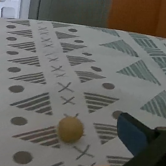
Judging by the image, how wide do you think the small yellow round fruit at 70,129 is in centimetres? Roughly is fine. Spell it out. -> Three centimetres
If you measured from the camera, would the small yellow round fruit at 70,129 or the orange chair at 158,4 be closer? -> The small yellow round fruit
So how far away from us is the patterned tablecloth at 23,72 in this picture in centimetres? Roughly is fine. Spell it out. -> Thirty-two centimetres
